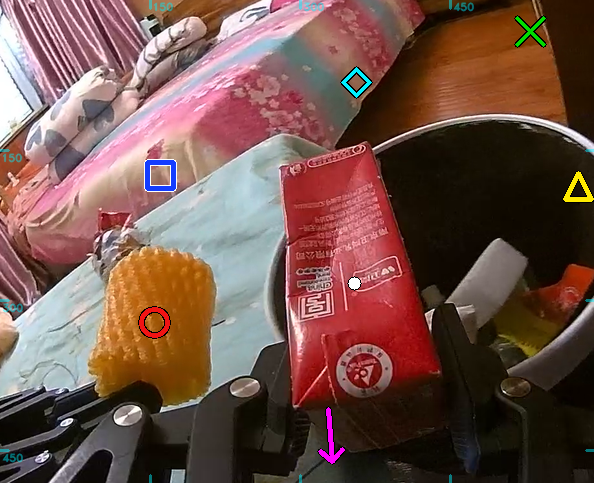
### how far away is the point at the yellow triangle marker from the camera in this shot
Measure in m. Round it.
roughly 0.18 meters

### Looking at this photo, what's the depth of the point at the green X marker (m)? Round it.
roughly 1.29 meters

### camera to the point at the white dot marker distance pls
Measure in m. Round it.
roughly 0.08 meters

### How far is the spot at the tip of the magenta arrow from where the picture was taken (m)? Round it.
roughly 0.16 meters

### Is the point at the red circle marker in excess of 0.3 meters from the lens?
no

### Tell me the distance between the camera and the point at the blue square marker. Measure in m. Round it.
roughly 0.84 meters

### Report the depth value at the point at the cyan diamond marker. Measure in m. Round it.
roughly 1.20 meters

